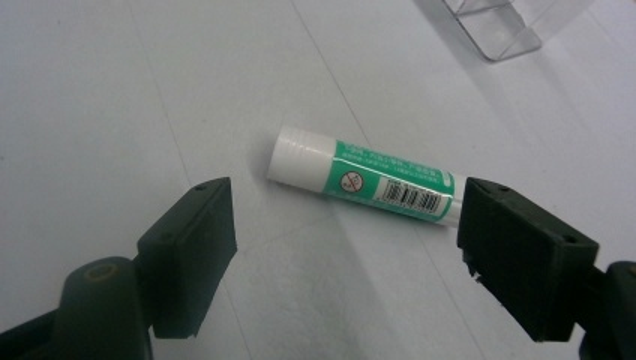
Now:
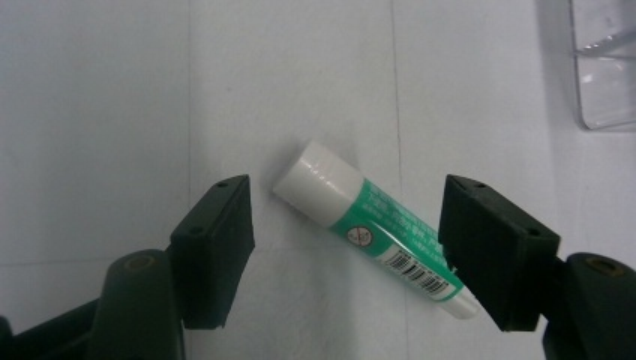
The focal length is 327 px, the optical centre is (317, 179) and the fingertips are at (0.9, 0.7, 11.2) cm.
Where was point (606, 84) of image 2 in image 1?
[490, 29]
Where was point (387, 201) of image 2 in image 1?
[362, 149]
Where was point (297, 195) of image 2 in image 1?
[288, 171]
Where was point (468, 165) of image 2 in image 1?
[420, 118]
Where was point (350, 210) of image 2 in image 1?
[334, 162]
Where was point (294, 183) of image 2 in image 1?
[283, 161]
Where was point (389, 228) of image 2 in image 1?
[372, 166]
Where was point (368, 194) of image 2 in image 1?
[343, 146]
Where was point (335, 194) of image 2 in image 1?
[317, 154]
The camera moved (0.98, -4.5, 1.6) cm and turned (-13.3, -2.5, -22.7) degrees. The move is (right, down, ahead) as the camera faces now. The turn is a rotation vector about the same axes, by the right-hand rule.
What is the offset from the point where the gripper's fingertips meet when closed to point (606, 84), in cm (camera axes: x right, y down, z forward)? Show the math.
In image 1: (490, 29)
Lens distortion: small
Without the rotation = (490, 29) rotated by (13.3, 2.5, 22.7) degrees = (599, 20)
Shift in y = 20 − 84 = -64 px
Pixels from centre = 20 − 179 = -159 px
Depth = (focal length × move down − pixels from centre × move ahead) / shift = (327 × (-4.5) − (-159) × 1.6) / (-64) = (-1471.5 − (-254.4)) / (-64) = -1217.1 / (-64) = 19.0 cm
Right of the camera ≈ 17.0 cm
Down from the camera ≈ -5.6 cm
Offset = (right, down, depth) − fingertips = (17.0, -5.6, 19.0) − (0.9, 0.7, 11.2) = (16.1, -6.3, 7.8) cm
Between the fingers? no
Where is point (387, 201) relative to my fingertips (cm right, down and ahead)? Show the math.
In image 1: (362, 149)
Lens distortion: small
Without the rotation = (362, 149) rotated by (13.3, 2.5, 22.7) degrees = (402, 95)
Shift in y = 95 − 201 = -106 px
Pixels from centre = 95 − 179 = -84 px
Depth = (focal length × move down − pixels from centre × move ahead) / shift = (327 × (-4.5) − (-84) × 1.6) / (-106) = (-1471.5 − (-134.4)) / (-106) = -1337.1 / (-106) = 12.6 cm
Right of the camera = (x − centre x) × depth / focal length = (387 − 317) × 12.6 / 327 = 2.7 cm
Down from the camera = (y − centre y) × depth / focal length = (201 − 179) × 12.6 / 327 = 0.8 cm
Offset = (right, down, depth) − fingertips = (2.7, 0.8, 12.6) − (0.9, 0.7, 11.2) = (1.8, 0.1, 1.4) cm
Between the fingers? maybe
